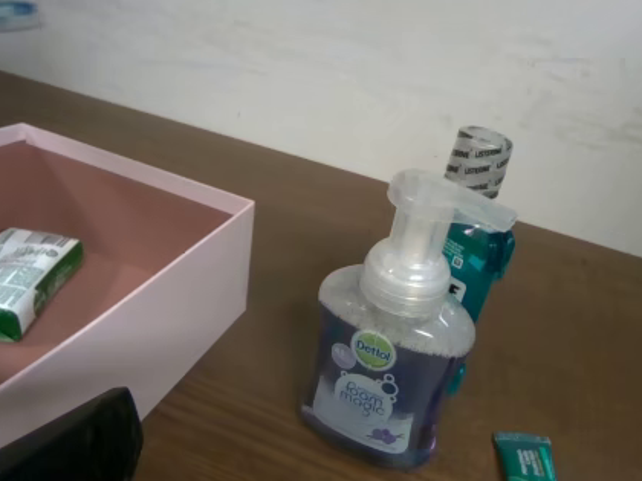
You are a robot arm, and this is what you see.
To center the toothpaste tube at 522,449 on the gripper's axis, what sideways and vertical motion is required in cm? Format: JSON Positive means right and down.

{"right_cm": 8.7, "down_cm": 17.2}

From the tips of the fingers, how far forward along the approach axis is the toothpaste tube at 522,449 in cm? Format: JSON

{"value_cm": 14.6}

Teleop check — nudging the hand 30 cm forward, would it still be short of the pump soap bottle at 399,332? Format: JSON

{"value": false}

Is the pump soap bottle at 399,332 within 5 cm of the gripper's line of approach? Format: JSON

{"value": false}

